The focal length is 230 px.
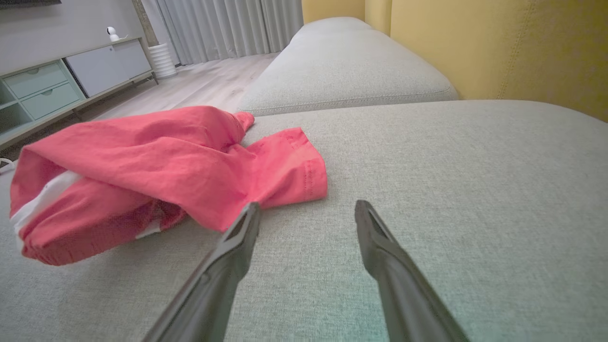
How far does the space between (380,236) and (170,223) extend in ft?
0.591

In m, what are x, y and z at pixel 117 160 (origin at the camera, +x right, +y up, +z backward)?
(-0.130, 0.020, -0.159)

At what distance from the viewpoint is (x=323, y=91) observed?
0.551 meters

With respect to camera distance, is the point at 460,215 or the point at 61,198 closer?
the point at 61,198

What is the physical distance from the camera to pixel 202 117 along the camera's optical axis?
8.04 inches

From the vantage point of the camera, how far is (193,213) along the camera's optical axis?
0.160m

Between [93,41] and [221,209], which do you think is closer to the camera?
[221,209]

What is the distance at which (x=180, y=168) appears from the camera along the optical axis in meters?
0.165

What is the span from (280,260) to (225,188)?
71 millimetres

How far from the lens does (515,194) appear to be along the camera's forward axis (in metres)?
0.186

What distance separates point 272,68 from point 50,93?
1950 millimetres

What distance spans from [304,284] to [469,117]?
0.305 metres

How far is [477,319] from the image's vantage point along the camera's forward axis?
0.125 metres

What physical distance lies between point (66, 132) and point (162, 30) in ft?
13.409

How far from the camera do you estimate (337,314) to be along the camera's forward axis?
5.37 inches

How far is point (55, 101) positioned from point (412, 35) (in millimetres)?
2392

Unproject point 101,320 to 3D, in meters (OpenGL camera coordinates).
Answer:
(-0.136, -0.088, -0.151)

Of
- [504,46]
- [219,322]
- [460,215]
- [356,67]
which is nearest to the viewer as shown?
[219,322]

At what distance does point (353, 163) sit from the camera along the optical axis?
238 millimetres

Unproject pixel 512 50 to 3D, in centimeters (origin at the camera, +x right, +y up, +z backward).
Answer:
(38.2, 25.7, -41.0)

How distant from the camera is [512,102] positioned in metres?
0.352

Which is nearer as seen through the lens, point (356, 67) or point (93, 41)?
point (356, 67)

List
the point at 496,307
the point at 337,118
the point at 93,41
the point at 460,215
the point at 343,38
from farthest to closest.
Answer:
the point at 93,41
the point at 343,38
the point at 337,118
the point at 460,215
the point at 496,307
